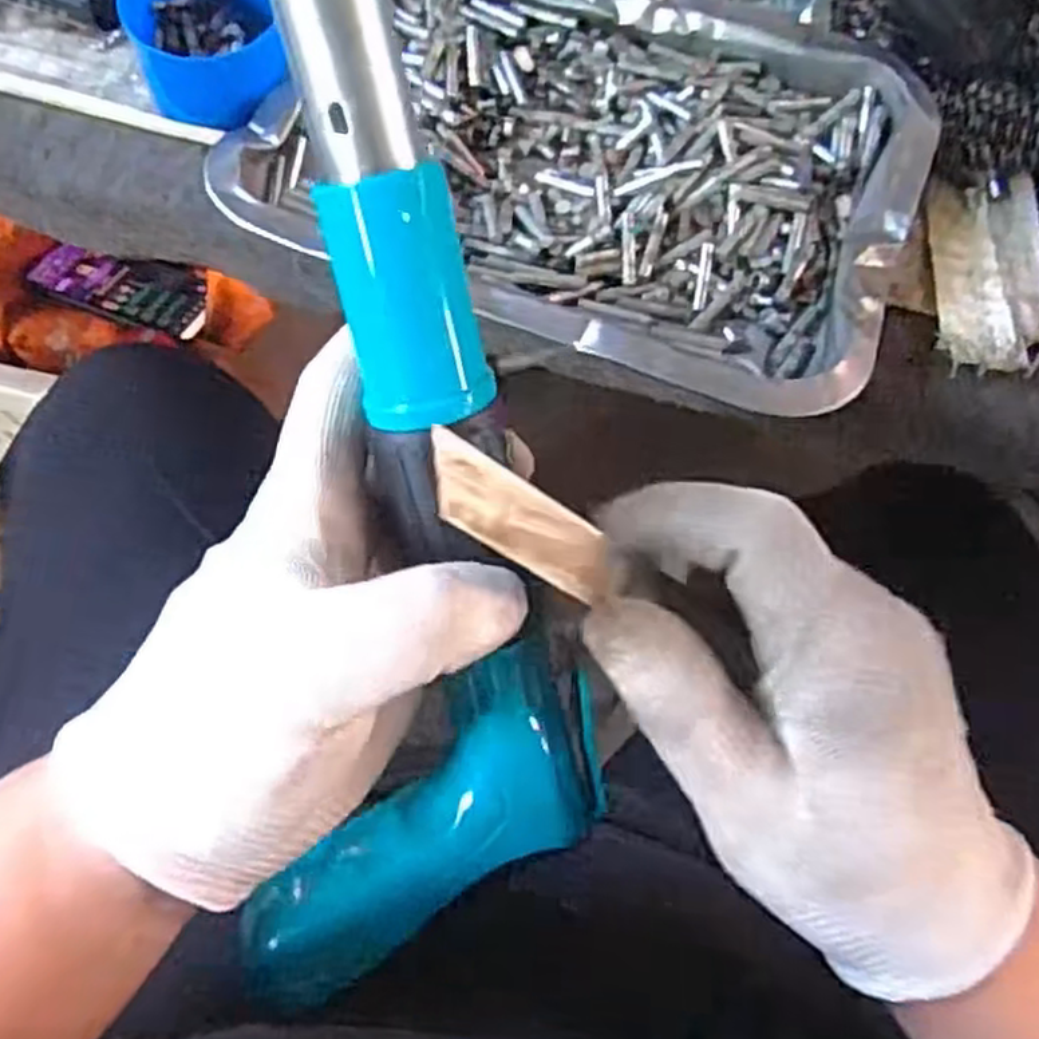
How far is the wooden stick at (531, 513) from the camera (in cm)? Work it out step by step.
Opposite edges: (433, 464), (614, 585)
True size ≈ 4.9 cm
Size in the image = sqrt((614 - 433)^2 + (585 - 464)^2) = 218 px
Focal length ≈ 970 px
Distance from the camera = focal length * true size / size in the image = 970 * 4.9 / 218 = 21.8 cm
